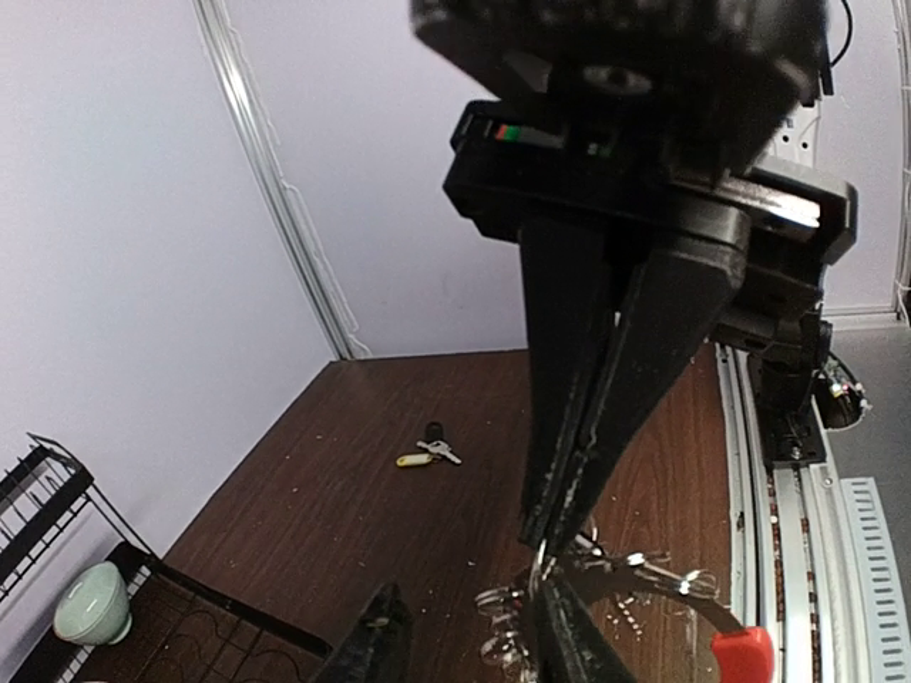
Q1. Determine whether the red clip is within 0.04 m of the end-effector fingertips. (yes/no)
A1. no

